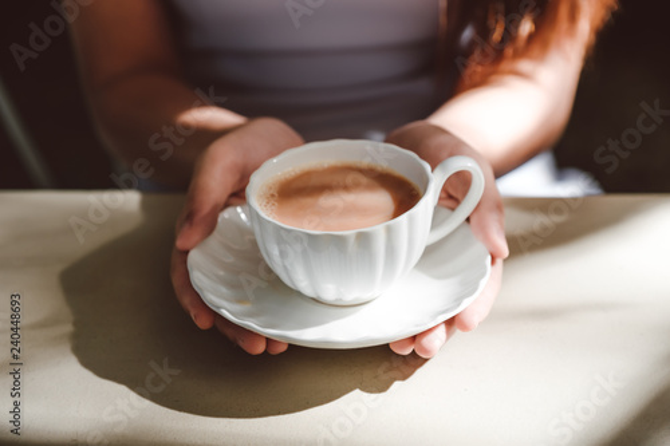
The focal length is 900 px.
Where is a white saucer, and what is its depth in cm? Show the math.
Pixel: (330, 324)
Edges: (193, 284), (477, 295)
Span in the image = sqrt((477 - 193)^2 + (295 - 284)^2) = 284 px
Real span: about 14.6 cm
Distance = focal length * real span / span in the image = 900 * 14.6 / 284 = 46.3 cm
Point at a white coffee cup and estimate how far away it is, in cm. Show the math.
Pixel: (357, 247)
Edges: (263, 255), (483, 182)
Span in the image = sqrt((483 - 263)^2 + (255 - 182)^2) = 232 px
Real span: about 11.4 cm
Distance = focal length * real span / span in the image = 900 * 11.4 / 232 = 44.2 cm
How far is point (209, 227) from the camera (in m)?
0.506
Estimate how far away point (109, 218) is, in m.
0.588
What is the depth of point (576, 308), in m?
0.481
